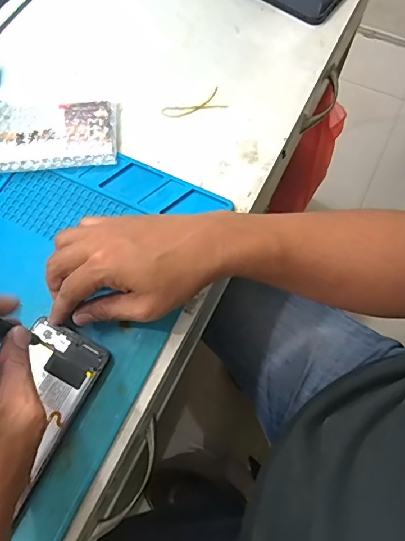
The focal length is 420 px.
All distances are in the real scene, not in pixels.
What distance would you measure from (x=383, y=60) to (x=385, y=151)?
344 mm

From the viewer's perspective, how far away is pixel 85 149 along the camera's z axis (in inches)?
17.09

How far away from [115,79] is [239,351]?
1.285 feet

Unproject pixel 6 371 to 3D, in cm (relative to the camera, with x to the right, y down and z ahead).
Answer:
(-12.5, 6.4, 27.7)

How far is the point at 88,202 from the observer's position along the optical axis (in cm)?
43.2

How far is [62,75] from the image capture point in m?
0.483

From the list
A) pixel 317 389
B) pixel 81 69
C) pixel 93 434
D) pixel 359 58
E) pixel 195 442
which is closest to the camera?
pixel 93 434

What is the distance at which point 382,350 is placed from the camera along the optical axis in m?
0.545

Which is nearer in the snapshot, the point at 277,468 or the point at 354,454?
the point at 354,454

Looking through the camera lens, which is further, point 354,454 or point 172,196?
point 172,196

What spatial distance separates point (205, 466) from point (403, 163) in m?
1.004

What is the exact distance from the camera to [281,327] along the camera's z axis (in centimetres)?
57.0

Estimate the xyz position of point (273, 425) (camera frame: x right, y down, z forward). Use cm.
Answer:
(9.4, 20.3, 58.1)

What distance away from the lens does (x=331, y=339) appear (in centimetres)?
55.2

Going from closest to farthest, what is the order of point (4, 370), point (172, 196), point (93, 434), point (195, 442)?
point (4, 370), point (93, 434), point (172, 196), point (195, 442)

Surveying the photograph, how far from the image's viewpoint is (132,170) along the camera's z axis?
0.441m

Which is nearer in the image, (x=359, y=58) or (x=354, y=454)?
(x=354, y=454)

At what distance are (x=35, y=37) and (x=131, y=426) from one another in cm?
47.0

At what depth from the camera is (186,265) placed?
1.070ft

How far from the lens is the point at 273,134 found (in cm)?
45.8

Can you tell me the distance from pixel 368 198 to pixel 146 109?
971 millimetres

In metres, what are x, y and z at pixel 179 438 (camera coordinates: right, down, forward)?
(-0.055, 0.399, 1.054)

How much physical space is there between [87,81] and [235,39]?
0.189m
